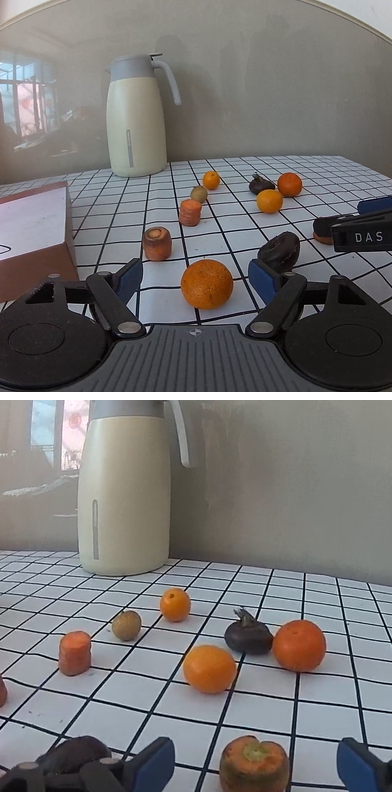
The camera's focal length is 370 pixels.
proximity winner pixel (x=45, y=510) vs the cream thermos jug at (x=127, y=478) = cream thermos jug at (x=127, y=478)
pixel (x=212, y=457) distance to camera (centimetres) = 55
pixel (x=27, y=479) depth (centimetres) = 66
Euclidean distance pixel (x=161, y=450) to the cream thermos jug at (x=127, y=478) (centimetres) = 6
